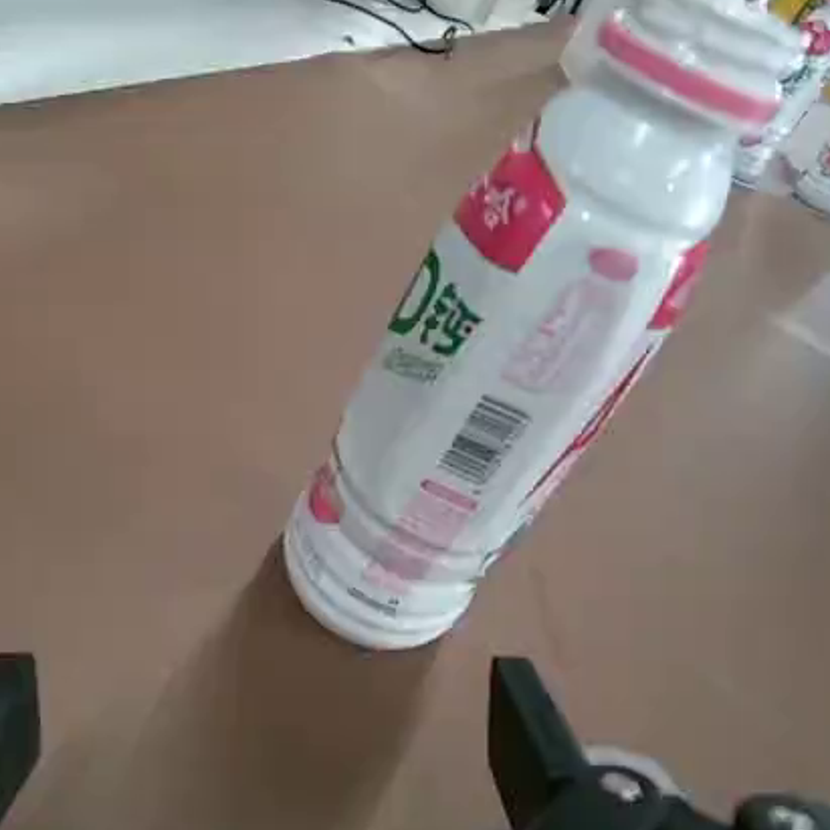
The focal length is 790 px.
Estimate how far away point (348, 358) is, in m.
0.37
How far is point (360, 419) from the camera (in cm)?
22.2
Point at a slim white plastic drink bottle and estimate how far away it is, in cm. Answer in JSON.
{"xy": [509, 352], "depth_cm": 18.2}
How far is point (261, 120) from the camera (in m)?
0.55
